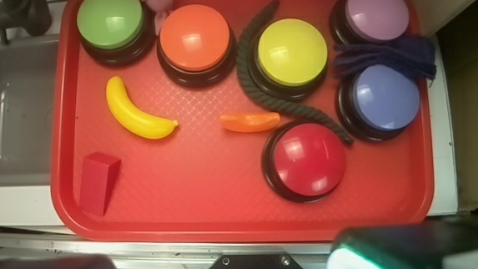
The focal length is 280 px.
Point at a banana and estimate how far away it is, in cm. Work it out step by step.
Position in the image: (139, 119)
Endpoints: (106, 90), (166, 136)
Span in the image = sqrt((166 - 106)^2 + (136 - 90)^2) = 76 px
Real span: about 7.9 cm
Distance = focal length * real span / span in the image = 280 * 7.9 / 76 = 29.1 cm
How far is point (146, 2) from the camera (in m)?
0.283
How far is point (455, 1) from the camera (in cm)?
23.9
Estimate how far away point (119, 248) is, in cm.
28.7
